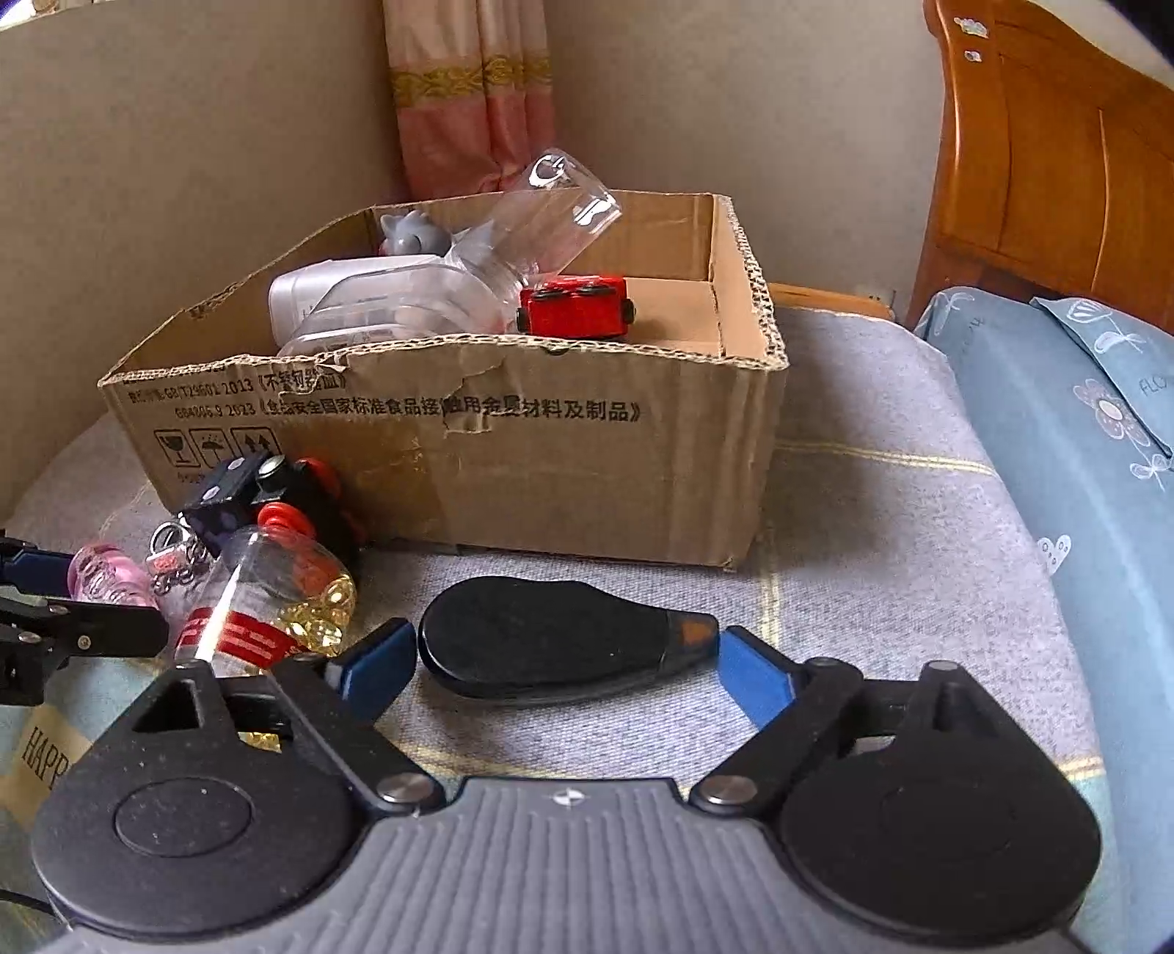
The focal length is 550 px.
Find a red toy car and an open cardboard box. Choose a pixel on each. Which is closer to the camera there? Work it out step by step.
Red toy car: pixel (573, 305), depth ≈ 23.4 cm
Open cardboard box: pixel (514, 456), depth ≈ 15.2 cm
Depths: 15.2 < 23.4
Closer: open cardboard box
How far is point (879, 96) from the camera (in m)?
0.673
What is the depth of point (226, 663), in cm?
10.6
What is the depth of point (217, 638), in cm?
11.0
